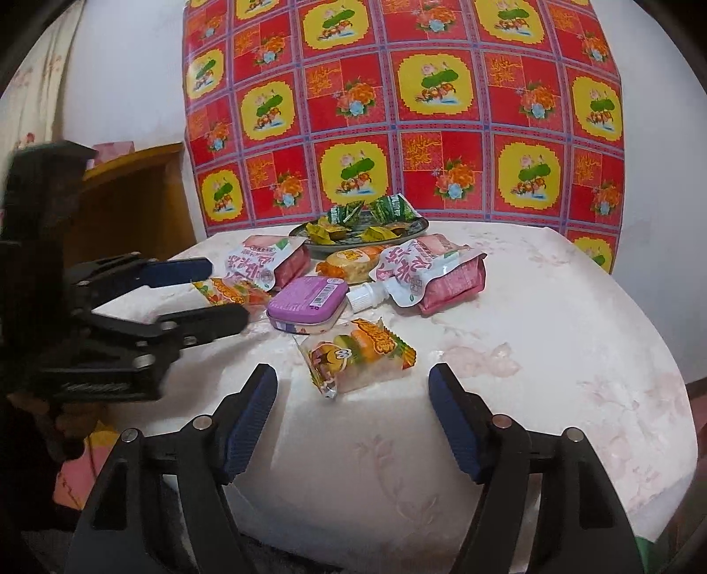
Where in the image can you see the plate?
(421, 227)

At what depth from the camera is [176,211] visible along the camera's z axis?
51.0 cm

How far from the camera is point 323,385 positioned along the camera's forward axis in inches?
4.37

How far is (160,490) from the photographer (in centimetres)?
5.3

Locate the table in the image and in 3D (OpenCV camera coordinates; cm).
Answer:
[551,335], at (12.1, 2.4, 13.3)

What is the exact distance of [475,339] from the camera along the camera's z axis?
145 millimetres

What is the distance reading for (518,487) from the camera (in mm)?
45

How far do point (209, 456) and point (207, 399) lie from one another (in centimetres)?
7.6

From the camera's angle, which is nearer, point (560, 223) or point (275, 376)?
point (275, 376)

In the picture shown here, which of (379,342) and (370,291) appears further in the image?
(370,291)

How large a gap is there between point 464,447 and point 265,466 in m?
0.078

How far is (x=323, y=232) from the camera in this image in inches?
12.16

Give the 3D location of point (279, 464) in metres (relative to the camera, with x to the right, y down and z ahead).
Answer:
(-0.031, 0.069, 0.092)

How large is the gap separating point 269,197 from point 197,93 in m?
0.314

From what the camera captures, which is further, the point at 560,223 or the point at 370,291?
the point at 560,223

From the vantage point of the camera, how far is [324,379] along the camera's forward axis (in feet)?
0.362

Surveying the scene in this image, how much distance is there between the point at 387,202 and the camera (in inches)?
13.57

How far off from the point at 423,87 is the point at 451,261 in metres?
0.335

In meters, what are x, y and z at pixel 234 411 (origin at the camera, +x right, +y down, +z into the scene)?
(-0.041, 0.039, 0.080)
